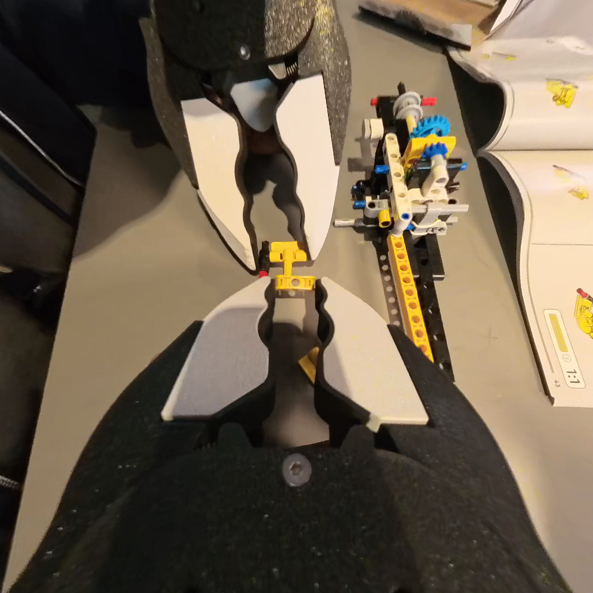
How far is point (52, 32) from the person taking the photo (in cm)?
20.0

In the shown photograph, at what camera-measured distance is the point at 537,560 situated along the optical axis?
4.3cm

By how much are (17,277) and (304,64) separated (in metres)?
0.212

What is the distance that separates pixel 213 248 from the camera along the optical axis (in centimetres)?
18.6

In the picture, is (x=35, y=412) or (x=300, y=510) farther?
(x=35, y=412)

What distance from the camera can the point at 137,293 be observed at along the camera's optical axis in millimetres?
175

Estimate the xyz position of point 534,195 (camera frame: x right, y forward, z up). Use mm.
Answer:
(158, 165, 67)

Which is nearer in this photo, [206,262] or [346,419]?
[346,419]

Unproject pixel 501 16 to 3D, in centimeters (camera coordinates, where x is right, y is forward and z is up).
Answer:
(20.5, 24.8, 28.0)

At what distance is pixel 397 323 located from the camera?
161 millimetres

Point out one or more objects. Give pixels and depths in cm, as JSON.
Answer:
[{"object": "short yellow beam", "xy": [294, 282], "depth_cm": 14.3}, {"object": "model", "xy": [414, 179], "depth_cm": 14.5}, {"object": "open instruction booklet", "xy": [561, 288], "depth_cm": 16.1}]

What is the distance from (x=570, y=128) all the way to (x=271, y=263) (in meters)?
0.239

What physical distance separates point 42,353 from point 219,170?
6.55 inches

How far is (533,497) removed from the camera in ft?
0.417

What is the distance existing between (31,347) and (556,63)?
0.460 m

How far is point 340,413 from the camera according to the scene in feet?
0.230

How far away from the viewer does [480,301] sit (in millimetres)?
165

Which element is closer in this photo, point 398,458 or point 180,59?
point 398,458
